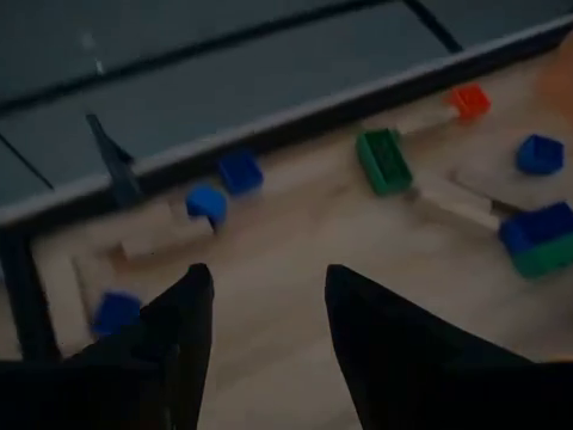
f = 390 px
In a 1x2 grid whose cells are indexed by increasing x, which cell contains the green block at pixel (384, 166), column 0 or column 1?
column 1
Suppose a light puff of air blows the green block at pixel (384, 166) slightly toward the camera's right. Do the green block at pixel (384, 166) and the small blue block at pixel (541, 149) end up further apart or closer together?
closer together
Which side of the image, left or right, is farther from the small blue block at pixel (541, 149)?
left
